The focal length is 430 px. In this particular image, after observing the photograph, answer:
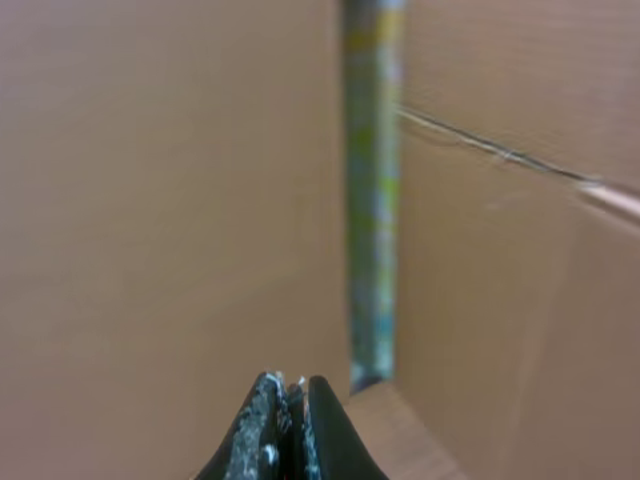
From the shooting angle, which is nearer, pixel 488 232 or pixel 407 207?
pixel 488 232

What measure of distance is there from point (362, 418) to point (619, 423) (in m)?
0.379

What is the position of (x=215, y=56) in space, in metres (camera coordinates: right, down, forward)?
(-0.088, -0.154, 0.358)

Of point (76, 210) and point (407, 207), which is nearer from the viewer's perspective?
point (76, 210)

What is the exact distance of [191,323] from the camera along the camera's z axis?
0.477 metres

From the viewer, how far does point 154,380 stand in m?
0.488

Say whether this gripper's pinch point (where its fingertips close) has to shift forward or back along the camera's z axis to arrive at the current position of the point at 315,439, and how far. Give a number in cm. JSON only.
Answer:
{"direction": "back", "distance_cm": 2.9}

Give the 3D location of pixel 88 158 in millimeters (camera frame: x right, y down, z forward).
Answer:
(-191, -68, 347)

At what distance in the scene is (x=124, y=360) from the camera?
456 millimetres

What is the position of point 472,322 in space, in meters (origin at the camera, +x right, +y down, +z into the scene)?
(0.162, 0.088, 0.468)

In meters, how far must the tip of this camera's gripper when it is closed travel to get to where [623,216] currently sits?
0.286

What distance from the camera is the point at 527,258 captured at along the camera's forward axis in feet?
1.229

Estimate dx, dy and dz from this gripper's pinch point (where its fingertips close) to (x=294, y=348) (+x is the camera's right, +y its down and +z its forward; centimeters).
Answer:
(-3.1, 11.1, 48.3)

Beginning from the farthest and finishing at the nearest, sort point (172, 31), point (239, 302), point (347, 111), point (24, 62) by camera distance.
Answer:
point (239, 302) → point (347, 111) → point (172, 31) → point (24, 62)

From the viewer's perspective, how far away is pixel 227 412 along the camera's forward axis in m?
0.574

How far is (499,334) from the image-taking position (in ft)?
1.435

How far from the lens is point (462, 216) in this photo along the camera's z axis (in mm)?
430

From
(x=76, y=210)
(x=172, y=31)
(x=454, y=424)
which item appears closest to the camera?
(x=172, y=31)

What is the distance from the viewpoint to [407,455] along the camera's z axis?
1.983ft

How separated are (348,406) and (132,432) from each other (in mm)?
321

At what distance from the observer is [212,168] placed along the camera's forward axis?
1.326 feet

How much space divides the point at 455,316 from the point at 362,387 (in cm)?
26.8

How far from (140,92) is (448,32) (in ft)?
0.861

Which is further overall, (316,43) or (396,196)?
(396,196)

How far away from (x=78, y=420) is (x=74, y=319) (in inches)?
5.45

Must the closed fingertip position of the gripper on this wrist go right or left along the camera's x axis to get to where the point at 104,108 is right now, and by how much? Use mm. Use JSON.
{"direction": "left", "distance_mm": 168}

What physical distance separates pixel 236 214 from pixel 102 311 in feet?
0.536
